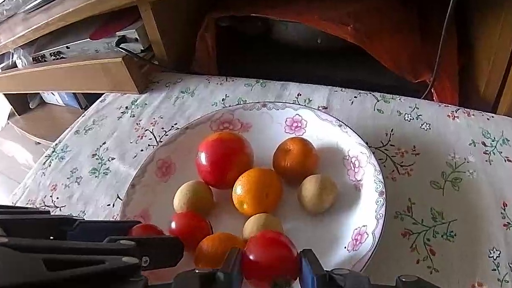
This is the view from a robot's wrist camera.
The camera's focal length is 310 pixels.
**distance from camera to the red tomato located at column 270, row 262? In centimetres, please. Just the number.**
13.4

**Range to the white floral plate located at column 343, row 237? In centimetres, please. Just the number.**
19.3

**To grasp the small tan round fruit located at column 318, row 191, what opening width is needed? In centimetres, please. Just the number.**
2.7

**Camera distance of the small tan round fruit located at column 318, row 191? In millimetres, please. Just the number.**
202

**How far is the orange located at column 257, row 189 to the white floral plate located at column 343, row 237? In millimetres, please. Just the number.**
64

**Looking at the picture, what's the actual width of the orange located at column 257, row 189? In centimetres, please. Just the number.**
3.3

